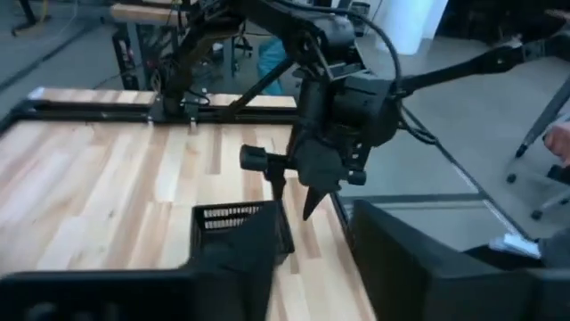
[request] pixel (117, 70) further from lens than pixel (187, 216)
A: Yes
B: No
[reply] A
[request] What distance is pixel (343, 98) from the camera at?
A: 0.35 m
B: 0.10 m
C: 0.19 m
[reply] A
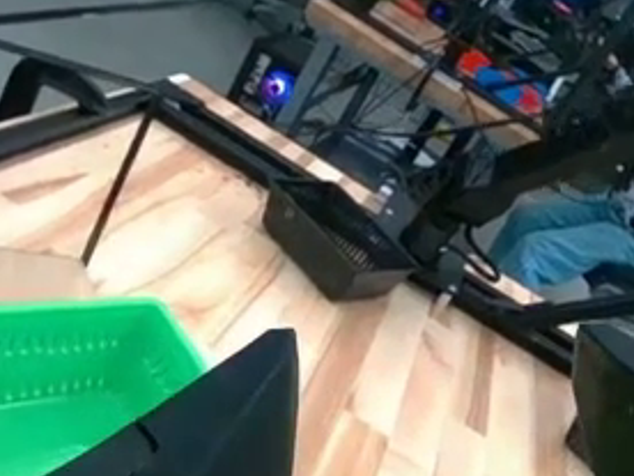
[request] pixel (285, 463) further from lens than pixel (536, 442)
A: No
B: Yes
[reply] A
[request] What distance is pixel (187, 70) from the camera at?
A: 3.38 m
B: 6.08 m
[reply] A
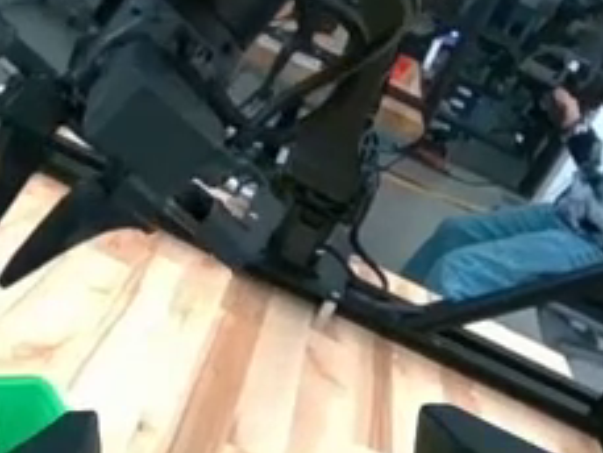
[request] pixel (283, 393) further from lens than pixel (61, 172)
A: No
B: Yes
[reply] A
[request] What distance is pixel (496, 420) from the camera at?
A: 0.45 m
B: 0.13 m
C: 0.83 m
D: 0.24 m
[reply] C
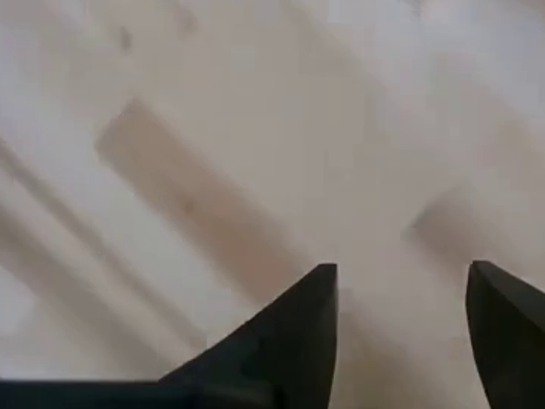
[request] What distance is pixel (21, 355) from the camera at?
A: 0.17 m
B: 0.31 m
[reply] B
